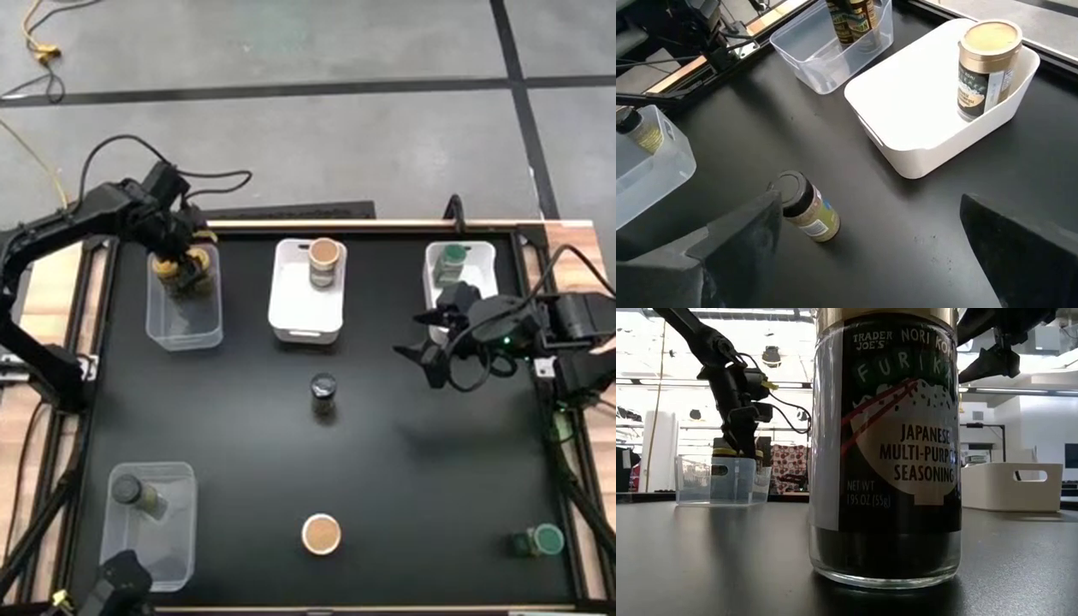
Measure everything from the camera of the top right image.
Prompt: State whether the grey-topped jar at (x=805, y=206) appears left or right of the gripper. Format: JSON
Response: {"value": "left"}

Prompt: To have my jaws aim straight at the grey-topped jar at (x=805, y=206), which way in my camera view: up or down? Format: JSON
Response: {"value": "down"}

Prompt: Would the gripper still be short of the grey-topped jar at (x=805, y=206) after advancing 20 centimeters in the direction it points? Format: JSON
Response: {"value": false}

